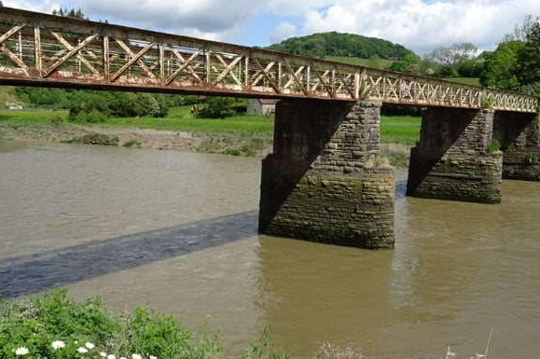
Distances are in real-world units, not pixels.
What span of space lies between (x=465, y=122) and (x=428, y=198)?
3.38 metres

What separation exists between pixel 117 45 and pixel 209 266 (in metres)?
5.22

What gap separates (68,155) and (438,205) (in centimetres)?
2389

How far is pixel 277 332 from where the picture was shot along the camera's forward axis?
337 inches

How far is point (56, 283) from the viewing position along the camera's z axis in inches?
409

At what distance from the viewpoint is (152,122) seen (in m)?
52.9

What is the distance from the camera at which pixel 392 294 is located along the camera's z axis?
10.6 meters

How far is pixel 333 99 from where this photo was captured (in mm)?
13143

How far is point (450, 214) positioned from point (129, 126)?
38923 mm

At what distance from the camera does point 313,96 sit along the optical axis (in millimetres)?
12626

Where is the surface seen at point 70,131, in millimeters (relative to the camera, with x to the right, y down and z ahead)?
(-17507, -4179, 47516)

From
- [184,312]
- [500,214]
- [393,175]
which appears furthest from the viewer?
[500,214]

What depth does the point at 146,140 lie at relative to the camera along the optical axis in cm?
4405

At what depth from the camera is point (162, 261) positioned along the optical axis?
12.1m

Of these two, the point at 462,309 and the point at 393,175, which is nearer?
the point at 462,309

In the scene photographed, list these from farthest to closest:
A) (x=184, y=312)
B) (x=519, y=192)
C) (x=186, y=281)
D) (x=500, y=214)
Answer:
(x=519, y=192) → (x=500, y=214) → (x=186, y=281) → (x=184, y=312)

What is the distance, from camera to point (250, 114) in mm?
59162

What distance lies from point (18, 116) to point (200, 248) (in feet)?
168

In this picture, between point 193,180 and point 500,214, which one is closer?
point 500,214

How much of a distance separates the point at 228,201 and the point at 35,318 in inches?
565

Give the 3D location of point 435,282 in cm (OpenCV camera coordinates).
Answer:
(355, 220, 1140)

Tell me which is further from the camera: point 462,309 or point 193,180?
point 193,180

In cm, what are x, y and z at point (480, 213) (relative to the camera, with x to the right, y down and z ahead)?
(761, 121, 1910)
